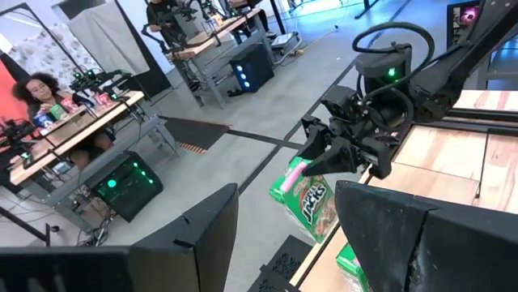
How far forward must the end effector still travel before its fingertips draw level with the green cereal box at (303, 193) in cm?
24.7 centimetres.
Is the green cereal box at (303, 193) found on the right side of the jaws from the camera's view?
Yes.
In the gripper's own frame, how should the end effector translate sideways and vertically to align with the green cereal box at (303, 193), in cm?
Right: 5.1 centimetres and down: 14.0 centimetres.
